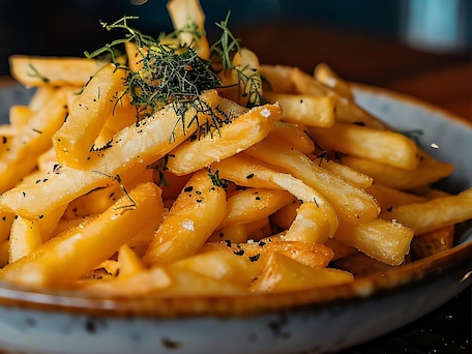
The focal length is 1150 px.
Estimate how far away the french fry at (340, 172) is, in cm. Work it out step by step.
Edges: (315, 158), (371, 185)
Actual size ≈ 2.0 cm
Apparent size = √((371 − 315)² + (185 − 158)²) = 62 px
Distance = focal length × actual size / apparent size = 1150 × 2.0 / 62 = 37.1 cm
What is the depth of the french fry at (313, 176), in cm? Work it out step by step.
Edges: (261, 141), (374, 219)
Actual size ≈ 4.2 cm
Apparent size = √((374 − 261)² + (219 − 141)²) = 137 px
Distance = focal length × actual size / apparent size = 1150 × 4.2 / 137 = 35.3 cm
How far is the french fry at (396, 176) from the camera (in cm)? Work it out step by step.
Edges: (343, 164), (451, 164)
Actual size ≈ 3.7 cm
Apparent size = 451 − 343 = 108 px
Distance = focal length × actual size / apparent size = 1150 × 3.7 / 108 = 39.4 cm
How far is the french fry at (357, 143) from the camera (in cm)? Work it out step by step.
Edges: (309, 128), (419, 157)
Actual size ≈ 3.8 cm
Apparent size = √((419 − 309)² + (157 − 128)²) = 114 px
Distance = focal length × actual size / apparent size = 1150 × 3.8 / 114 = 38.3 cm
